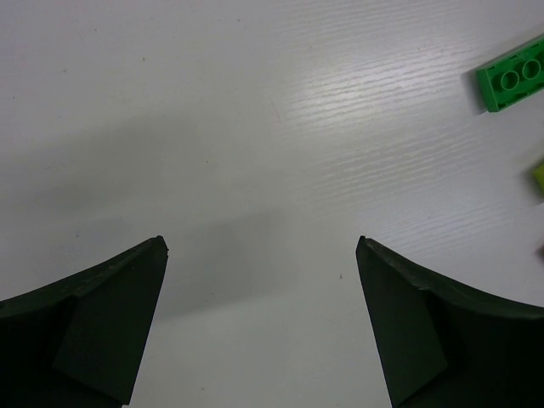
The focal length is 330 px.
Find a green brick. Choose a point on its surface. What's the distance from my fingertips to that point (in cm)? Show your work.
Where the fingertips would meet: pixel (260, 245), depth ≈ 14.9 cm
Green brick: pixel (512, 78), depth ≈ 22.7 cm
Ahead = object depth - fingertip depth = 22.7 - 14.9 = 7.8 cm
Right of the fingertips ≈ 17.0 cm
Down from the fingertips ≈ -10.5 cm
Total distance = √(ahead² + right² + down²) = √(7.8² + 17.0² + (-10.5)²) = 21.4 cm
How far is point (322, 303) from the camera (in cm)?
26.3
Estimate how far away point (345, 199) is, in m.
0.245
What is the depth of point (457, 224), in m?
0.257
